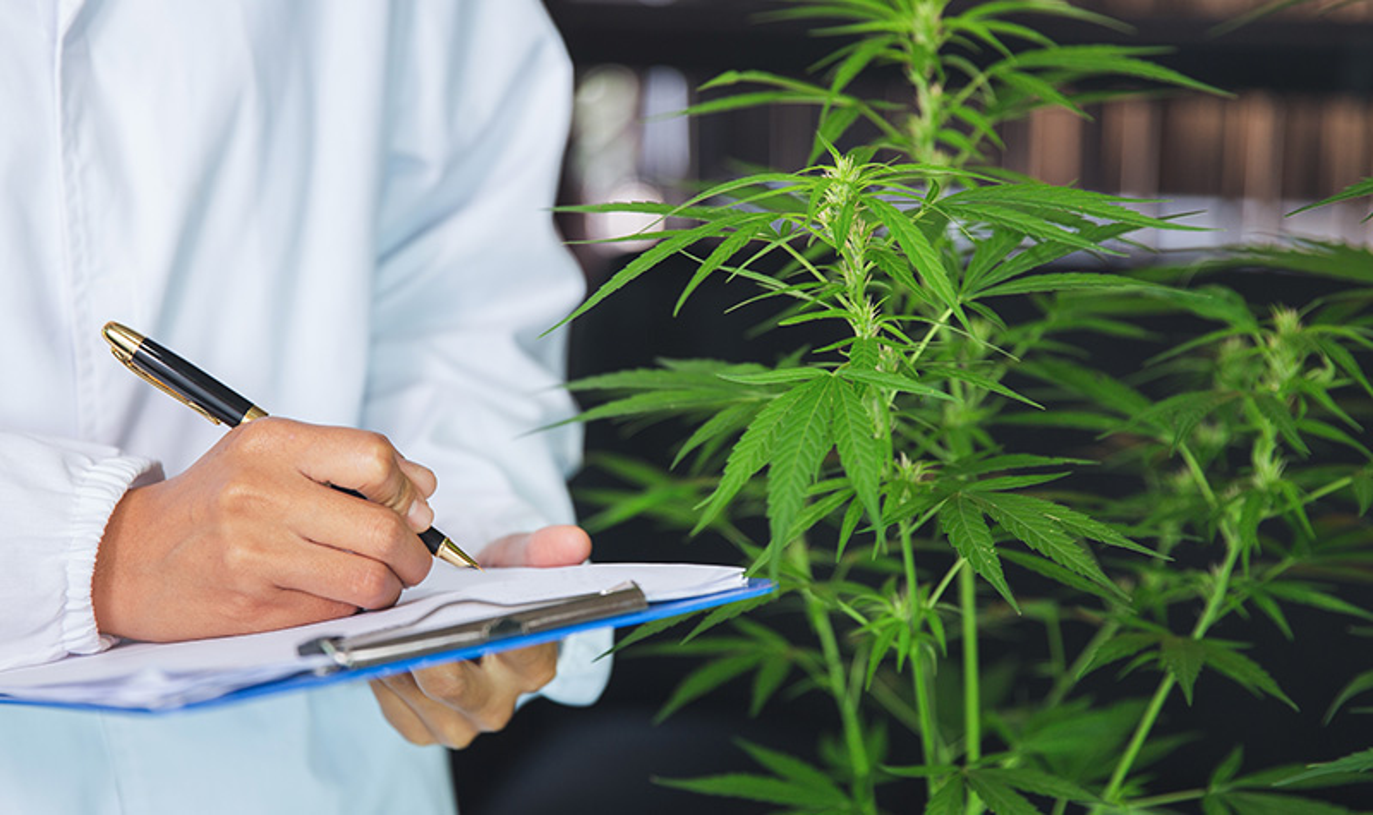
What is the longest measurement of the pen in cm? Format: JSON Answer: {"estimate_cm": 15.0}
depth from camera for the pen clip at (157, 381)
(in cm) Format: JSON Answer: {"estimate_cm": 61.2}
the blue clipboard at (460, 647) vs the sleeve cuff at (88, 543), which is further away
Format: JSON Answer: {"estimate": "sleeve cuff"}
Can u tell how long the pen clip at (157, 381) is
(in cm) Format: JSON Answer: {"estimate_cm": 4.4}
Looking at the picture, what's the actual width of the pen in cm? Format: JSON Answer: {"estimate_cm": 1.2}
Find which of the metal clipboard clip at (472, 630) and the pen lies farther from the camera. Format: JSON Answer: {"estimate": "pen"}
